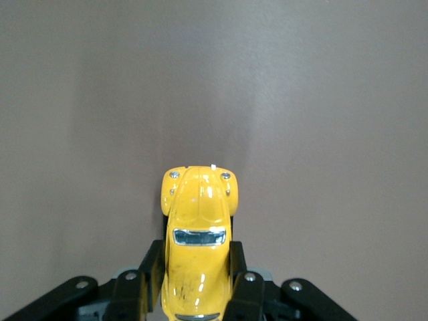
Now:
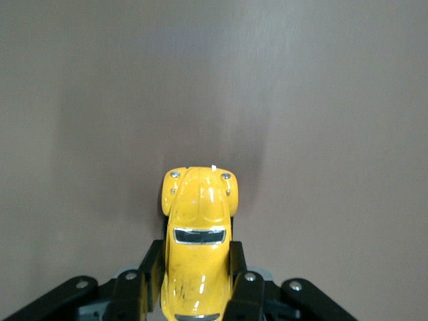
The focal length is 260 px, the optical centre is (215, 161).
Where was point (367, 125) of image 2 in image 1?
[333, 211]
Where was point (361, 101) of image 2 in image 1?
[327, 191]
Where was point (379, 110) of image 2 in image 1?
[343, 198]
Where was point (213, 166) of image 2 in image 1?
moved
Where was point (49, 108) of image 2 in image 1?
[64, 211]
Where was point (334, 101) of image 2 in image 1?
[303, 192]
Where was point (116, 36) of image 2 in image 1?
[117, 149]
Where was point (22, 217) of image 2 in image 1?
hidden
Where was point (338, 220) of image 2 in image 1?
hidden
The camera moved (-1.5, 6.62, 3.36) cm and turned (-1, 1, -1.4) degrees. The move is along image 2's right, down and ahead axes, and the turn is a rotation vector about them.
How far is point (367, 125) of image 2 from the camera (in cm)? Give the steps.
Match in image 1: (333, 211)
Lens distortion: small
Corrected for the turn = (333, 211) rotated by (1, -1, 1.4) degrees = (326, 209)
Disparity in y = 209 - 125 = 84 px
Pixels from centre = 209 - 161 = 48 px
Depth = (focal length * move down - pixels from centre * move ahead) / disparity = (260 * 6.62 - 48 * 3.36) / 84 = (1721.2 - 161.28) / 84 = 1559.92 / 84 = 18.6 cm
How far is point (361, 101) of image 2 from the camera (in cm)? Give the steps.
Match in image 1: (327, 191)
Lens distortion: small
Corrected for the turn = (327, 191) rotated by (1, -1, 1.4) degrees = (321, 189)
Disparity in y = 189 - 101 = 88 px
Pixels from centre = 189 - 161 = 28 px
Depth = (focal length * move down - pixels from centre * move ahead) / disparity = (260 * 6.62 - 28 * 3.36) / 88 = (1721.2 - 94.08) / 88 = 1627.12 / 88 = 18.5 cm
